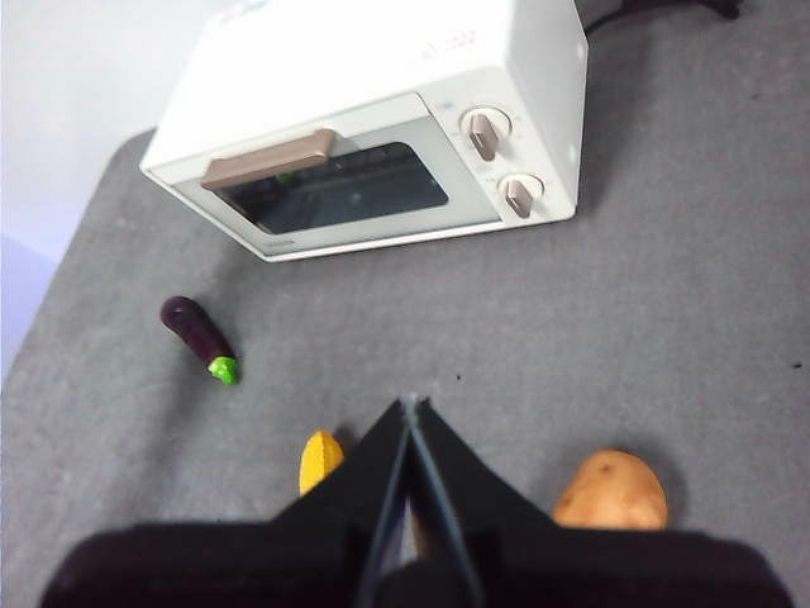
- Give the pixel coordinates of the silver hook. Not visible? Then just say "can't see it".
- can't see it
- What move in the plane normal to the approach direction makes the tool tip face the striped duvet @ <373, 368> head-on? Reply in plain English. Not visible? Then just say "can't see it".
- can't see it
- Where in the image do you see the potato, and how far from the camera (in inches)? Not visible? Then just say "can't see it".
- <611, 490>, 13.9 inches
